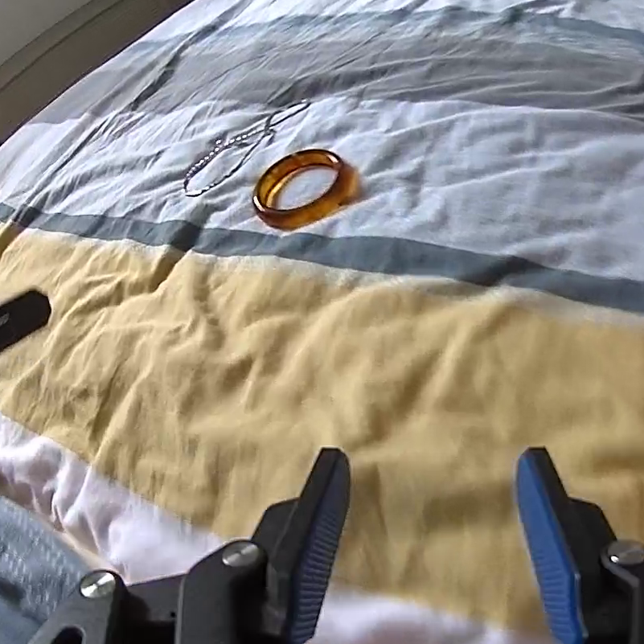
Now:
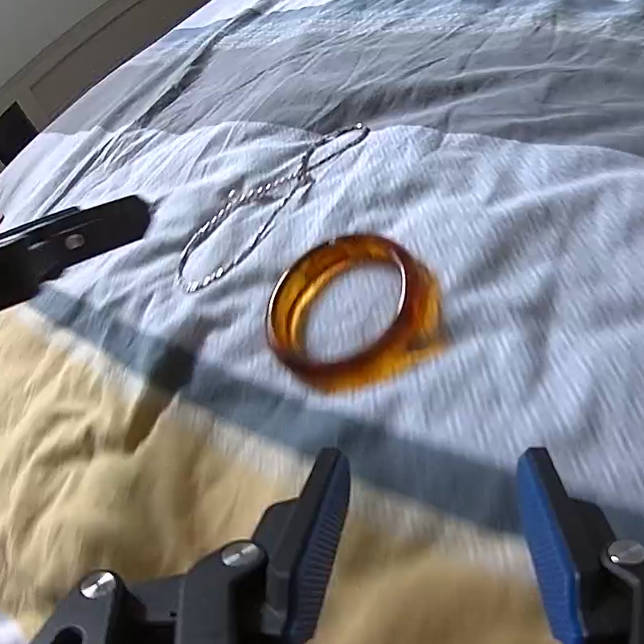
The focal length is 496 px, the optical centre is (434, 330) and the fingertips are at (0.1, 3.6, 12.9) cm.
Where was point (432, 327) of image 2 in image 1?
[353, 191]
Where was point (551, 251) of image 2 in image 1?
[423, 151]
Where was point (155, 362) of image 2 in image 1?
[174, 233]
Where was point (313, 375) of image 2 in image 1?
[283, 220]
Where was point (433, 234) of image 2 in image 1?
[354, 148]
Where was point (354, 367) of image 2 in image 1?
[307, 209]
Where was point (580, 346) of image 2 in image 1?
[438, 191]
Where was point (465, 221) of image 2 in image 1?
[372, 140]
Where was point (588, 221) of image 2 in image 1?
[446, 136]
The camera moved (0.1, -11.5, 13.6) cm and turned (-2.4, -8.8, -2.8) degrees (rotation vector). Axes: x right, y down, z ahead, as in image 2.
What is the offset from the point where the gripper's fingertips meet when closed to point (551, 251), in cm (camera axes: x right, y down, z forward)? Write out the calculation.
In image 1: (423, 151)
Lens distortion: too large to triangulate
Estimated depth ≈ 21.5 cm
Right of the camera ≈ 5.2 cm
Down from the camera ≈ -3.6 cm
From the fingertips = (right, down, depth) − fingertips = (5.2, -3.6, 21.5) − (0.1, 3.6, 12.9) = (5.1, -7.2, 8.6) cm
Between the fingers? no
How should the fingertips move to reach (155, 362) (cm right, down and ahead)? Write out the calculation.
In image 1: (174, 233)
Lens distortion: too large to triangulate
Estimated depth ≈ 23.4 cm
Right of the camera ≈ -14.9 cm
Down from the camera ≈ 1.7 cm
From the fingertips = (right, down, depth) − fingertips = (-14.9, 1.7, 23.4) − (0.1, 3.6, 12.9) = (-15.0, -1.9, 10.5) cm
Between the fingers? no
